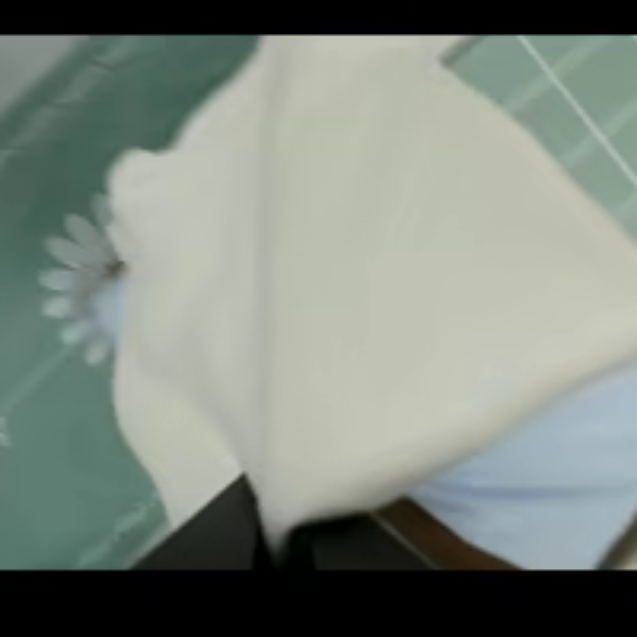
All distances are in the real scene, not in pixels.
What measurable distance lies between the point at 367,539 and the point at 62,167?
0.39 m

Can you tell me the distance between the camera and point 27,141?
45.8cm

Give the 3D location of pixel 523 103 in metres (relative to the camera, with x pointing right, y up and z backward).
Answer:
(0.130, 0.137, -0.481)

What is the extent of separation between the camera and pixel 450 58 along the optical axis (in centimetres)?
47.3

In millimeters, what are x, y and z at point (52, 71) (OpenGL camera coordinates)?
(-167, 155, -454)

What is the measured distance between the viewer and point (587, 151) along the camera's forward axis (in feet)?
1.61

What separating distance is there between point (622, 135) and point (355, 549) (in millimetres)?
431

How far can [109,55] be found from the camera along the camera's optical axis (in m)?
0.46

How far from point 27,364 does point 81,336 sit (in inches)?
1.64

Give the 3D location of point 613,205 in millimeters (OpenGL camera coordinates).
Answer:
(193, 74, -497)

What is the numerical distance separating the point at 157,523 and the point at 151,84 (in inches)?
11.52

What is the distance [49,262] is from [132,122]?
0.344 feet

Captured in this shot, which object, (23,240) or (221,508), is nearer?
(221,508)

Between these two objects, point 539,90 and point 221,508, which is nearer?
point 221,508

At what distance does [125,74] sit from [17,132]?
78mm

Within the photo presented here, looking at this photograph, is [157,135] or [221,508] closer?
[221,508]

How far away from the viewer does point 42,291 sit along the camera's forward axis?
1.536ft

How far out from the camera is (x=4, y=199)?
0.46m

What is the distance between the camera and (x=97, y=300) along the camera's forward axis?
47.0 cm

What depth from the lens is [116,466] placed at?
0.49m

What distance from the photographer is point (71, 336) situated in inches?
18.59
